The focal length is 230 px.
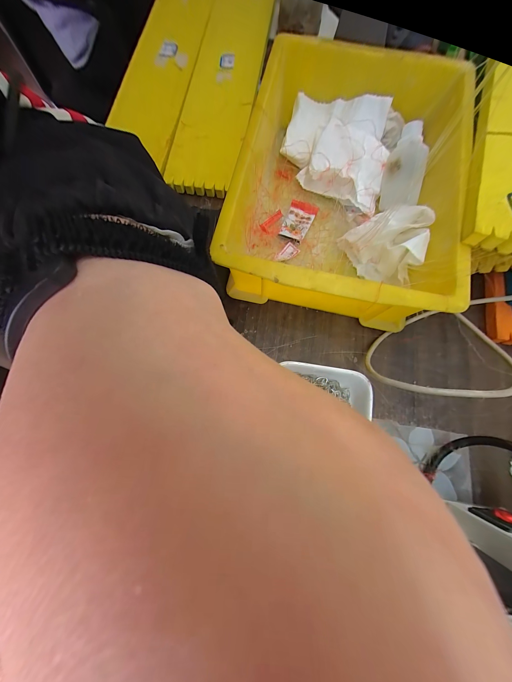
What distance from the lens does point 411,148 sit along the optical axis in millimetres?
218

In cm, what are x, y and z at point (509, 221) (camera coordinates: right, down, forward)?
(16.9, -8.0, 15.6)

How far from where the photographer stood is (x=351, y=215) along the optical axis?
235mm

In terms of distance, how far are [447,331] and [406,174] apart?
156 millimetres

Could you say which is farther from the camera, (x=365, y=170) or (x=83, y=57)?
(x=83, y=57)

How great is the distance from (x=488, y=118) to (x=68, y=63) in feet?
2.846

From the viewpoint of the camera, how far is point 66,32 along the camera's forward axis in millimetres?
483

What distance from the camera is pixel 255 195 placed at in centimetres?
20.8

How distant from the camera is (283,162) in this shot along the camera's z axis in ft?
0.827

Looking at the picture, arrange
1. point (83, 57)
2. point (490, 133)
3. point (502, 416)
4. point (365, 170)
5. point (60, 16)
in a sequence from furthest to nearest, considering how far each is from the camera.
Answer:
point (83, 57) > point (60, 16) > point (365, 170) > point (502, 416) > point (490, 133)

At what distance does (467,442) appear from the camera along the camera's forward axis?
18.6 cm

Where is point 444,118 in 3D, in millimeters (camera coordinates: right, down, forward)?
(182, -215, 226)

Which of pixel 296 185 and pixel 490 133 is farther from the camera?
pixel 296 185

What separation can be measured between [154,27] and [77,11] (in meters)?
0.175

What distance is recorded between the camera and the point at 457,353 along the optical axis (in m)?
0.225

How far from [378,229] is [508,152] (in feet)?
0.302

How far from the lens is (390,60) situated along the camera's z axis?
0.216 metres

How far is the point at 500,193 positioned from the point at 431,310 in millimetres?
96

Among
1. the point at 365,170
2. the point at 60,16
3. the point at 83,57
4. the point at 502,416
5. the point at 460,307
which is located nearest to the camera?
the point at 460,307

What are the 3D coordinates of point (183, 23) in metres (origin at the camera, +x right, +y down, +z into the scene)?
(-0.102, -0.451, 0.331)

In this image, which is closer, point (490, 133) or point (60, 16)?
point (490, 133)

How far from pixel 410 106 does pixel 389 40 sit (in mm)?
74

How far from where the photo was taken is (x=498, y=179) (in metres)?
0.164
